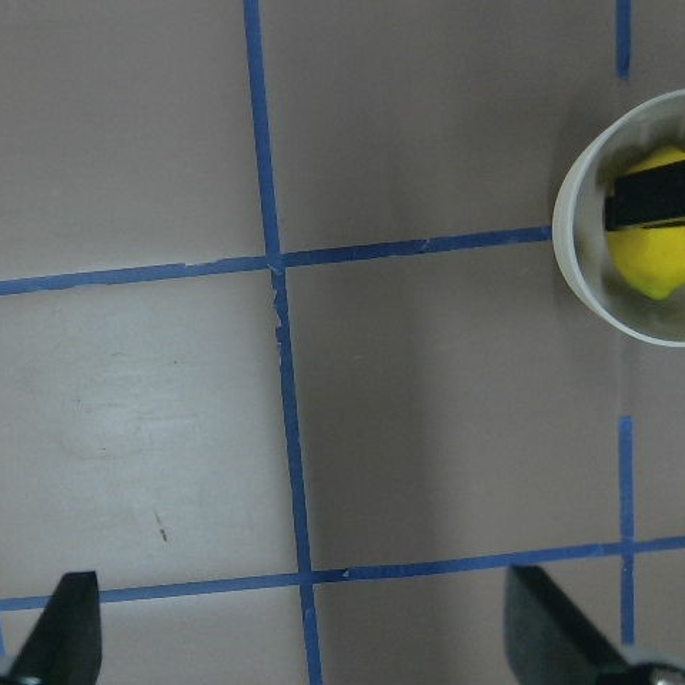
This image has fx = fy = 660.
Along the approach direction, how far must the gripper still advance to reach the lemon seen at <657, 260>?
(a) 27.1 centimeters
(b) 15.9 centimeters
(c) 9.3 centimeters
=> a
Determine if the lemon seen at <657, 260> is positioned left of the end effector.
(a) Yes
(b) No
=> b
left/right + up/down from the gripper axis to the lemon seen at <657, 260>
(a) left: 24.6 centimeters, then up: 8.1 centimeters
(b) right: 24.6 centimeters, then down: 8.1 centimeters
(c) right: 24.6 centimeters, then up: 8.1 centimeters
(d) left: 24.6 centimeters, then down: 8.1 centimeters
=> c
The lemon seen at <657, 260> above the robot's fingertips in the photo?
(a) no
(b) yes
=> b
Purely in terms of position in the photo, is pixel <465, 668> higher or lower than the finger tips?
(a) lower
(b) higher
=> a
